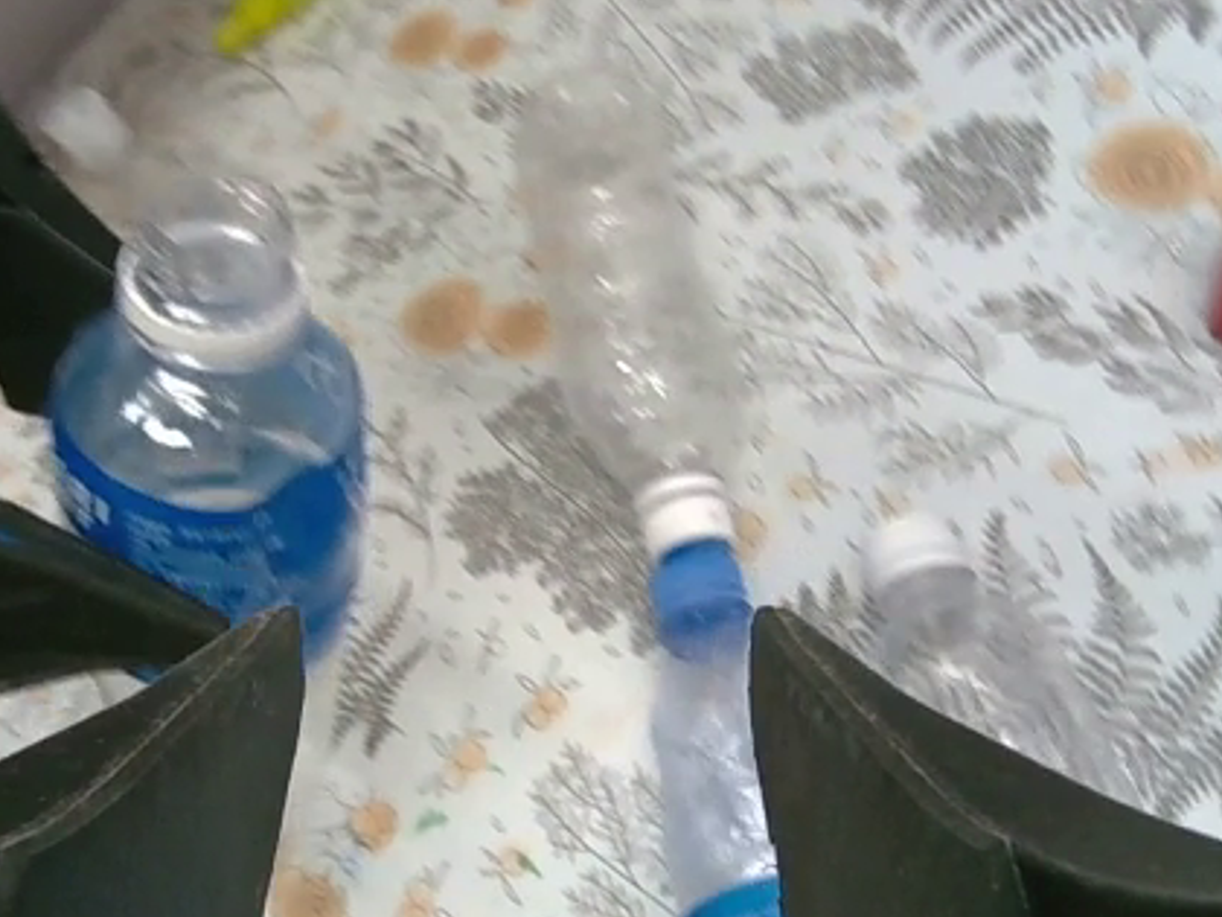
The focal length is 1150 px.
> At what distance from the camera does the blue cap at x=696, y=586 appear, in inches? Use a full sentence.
The blue cap at x=696, y=586 appears at a camera distance of 14.6 inches.
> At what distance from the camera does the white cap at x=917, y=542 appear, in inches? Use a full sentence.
The white cap at x=917, y=542 appears at a camera distance of 14.0 inches.
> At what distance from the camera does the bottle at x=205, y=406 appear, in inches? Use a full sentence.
The bottle at x=205, y=406 appears at a camera distance of 7.8 inches.
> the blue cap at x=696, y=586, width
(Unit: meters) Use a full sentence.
Width-wise, the blue cap at x=696, y=586 comes in at 0.032 meters.
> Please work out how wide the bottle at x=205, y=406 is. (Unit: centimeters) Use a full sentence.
Edge to edge, the bottle at x=205, y=406 spans 5.7 centimeters.
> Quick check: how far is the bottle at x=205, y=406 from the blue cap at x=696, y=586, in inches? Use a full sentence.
The 3D distance between the bottle at x=205, y=406 and the blue cap at x=696, y=586 comes to 8.3 inches.
